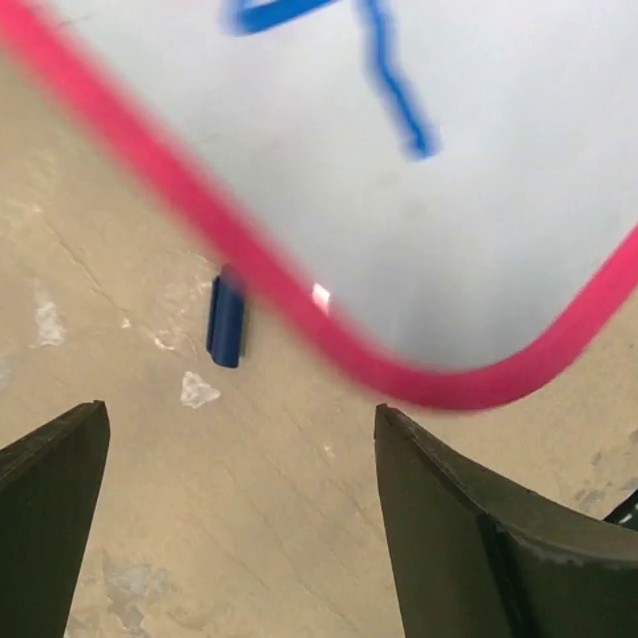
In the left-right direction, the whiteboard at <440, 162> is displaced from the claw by 7 centimeters right.
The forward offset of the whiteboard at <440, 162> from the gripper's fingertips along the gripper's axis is 10 centimeters.
